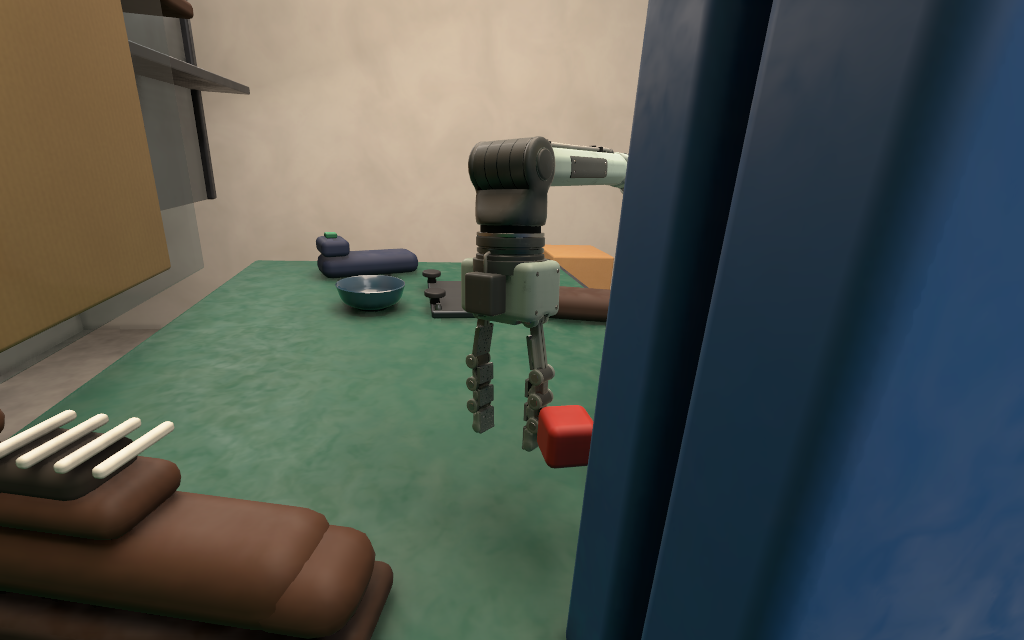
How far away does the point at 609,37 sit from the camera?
274.7 centimetres

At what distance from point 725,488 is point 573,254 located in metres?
1.917

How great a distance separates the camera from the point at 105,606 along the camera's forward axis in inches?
12.35

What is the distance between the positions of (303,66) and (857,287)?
2981 millimetres

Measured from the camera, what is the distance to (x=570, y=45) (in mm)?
2720

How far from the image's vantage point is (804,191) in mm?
133

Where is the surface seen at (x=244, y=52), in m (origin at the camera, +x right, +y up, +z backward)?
(-1.387, 1.387, -2.420)

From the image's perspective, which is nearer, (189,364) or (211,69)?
(189,364)

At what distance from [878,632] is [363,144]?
292.0 centimetres

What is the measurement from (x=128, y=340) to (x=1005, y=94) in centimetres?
337.2

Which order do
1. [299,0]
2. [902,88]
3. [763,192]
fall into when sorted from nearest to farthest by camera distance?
[902,88]
[763,192]
[299,0]

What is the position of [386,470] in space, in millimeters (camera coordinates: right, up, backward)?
(-142, -170, -526)

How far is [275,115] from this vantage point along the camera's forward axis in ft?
8.340

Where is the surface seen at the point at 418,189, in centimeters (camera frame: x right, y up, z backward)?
(-56.5, 78.8, -281.9)

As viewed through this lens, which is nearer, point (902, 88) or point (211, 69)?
point (902, 88)

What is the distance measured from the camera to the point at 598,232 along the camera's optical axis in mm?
3141

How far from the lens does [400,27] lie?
252.1 cm

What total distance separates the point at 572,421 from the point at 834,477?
0.266 metres

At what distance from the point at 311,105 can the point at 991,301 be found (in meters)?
2.971

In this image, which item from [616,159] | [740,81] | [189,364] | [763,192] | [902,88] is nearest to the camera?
[902,88]

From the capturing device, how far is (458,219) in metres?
2.926

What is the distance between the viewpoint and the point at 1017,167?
0.351ft
